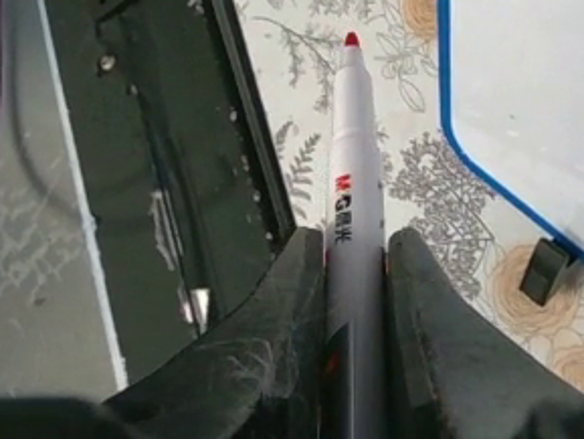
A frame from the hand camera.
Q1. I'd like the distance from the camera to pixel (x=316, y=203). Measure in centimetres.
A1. Around 45.0 centimetres.

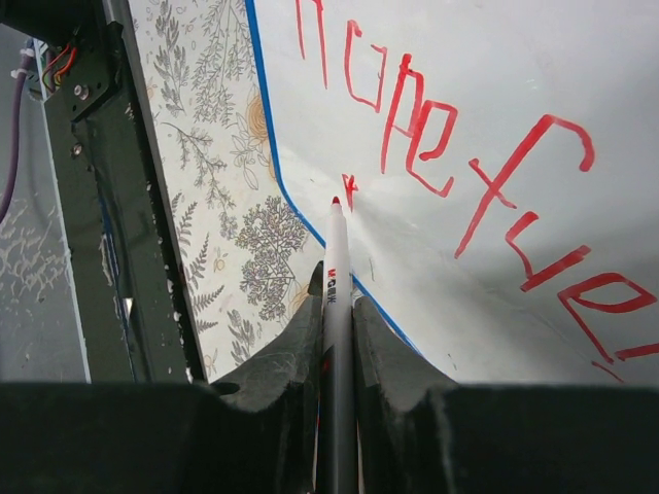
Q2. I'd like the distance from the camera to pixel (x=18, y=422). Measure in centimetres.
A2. Around 3.3 centimetres.

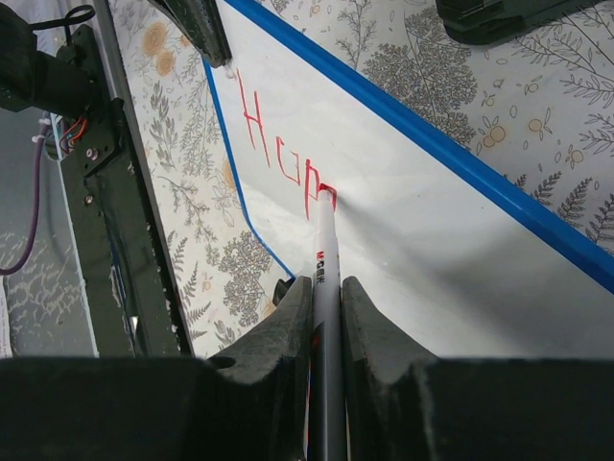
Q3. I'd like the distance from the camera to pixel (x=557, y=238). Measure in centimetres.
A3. Around 9.9 centimetres.

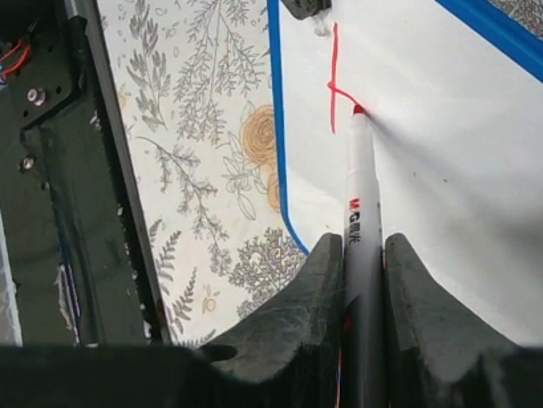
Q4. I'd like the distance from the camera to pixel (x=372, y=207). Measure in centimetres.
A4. Around 15.0 centimetres.

